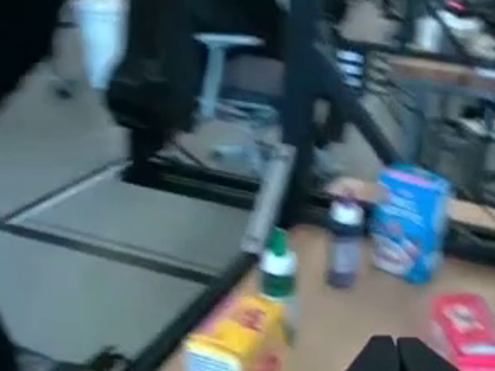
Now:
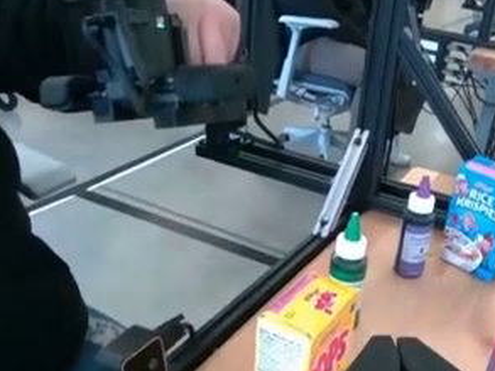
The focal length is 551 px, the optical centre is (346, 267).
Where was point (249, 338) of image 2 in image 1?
[180, 363]
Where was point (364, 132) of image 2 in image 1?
[286, 147]
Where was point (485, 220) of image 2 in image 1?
[410, 225]
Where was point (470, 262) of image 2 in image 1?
[399, 266]
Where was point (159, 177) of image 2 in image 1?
[84, 206]
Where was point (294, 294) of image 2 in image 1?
[224, 315]
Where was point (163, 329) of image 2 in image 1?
[94, 362]
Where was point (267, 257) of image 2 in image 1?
[201, 276]
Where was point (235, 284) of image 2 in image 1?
[169, 307]
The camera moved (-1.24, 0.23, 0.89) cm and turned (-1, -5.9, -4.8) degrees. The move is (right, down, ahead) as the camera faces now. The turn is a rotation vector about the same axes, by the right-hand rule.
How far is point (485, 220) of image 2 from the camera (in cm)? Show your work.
Same point in image 1: (410, 225)
Lens distortion: small
Corrected for the turn = (410, 225) rotated by (1, 5.9, 4.8) degrees = (472, 222)
Parallax in x = 472 - 485 = -13 px
Pixels from centre = 472 - 346 = 126 px
Depth = (focal length · move right - pixels from centre · move ahead) / parallax = (551 · (-1.24) - 126 · 0.89) / (-13) = (-683.24 - 112.14) / (-13) = -795.38 / (-13) = 61.2 cm
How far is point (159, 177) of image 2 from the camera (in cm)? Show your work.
Same point in image 1: (84, 206)
Lens distortion: small
Corrected for the turn = (84, 206) rotated by (1, 5.9, 4.8) degrees = (156, 180)
Parallax in x = 156 - 159 = -3 px, too small to triangulate
Estimated depth ≈ 262.0 cm
